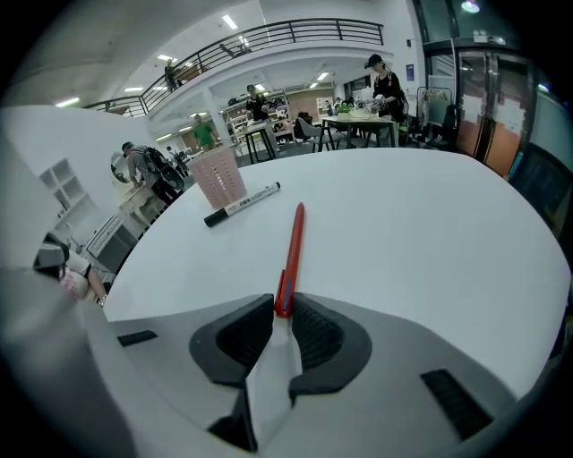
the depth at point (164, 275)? approximately 15.9 centimeters
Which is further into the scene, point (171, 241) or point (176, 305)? point (171, 241)
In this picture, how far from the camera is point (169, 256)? approximately 18.7 centimeters
